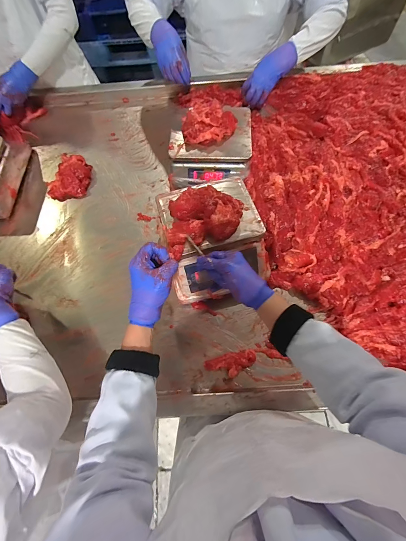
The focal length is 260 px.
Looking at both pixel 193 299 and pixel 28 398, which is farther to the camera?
pixel 193 299

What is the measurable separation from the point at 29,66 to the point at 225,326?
3.158 feet

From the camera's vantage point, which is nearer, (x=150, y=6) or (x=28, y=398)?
(x=28, y=398)

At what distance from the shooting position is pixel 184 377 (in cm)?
56.5

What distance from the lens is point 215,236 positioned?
1.734ft

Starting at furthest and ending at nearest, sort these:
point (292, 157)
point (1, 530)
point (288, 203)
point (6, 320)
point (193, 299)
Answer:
point (292, 157) → point (288, 203) → point (193, 299) → point (6, 320) → point (1, 530)

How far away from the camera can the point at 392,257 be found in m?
0.613

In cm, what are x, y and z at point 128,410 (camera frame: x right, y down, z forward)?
(-9.8, 18.5, 34.4)

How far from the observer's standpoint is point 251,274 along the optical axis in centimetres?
45.4

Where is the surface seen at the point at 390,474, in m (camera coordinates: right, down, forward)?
(0.135, 0.147, 0.188)

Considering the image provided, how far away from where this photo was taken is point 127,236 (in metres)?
0.741

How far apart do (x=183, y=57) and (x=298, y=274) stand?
63.9 cm

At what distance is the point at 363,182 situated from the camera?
0.662m

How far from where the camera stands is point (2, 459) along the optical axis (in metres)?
0.316

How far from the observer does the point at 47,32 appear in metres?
0.763

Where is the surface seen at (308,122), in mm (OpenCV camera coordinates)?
(327, -459, 811)

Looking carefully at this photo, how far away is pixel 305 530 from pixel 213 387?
15.82 inches

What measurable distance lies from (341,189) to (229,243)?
0.348 m

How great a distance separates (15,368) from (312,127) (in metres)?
0.935

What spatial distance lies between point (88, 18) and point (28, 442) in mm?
2230

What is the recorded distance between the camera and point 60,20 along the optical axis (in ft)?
2.505

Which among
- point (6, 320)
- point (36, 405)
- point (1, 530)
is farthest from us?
point (6, 320)

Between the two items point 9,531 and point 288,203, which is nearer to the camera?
point 9,531
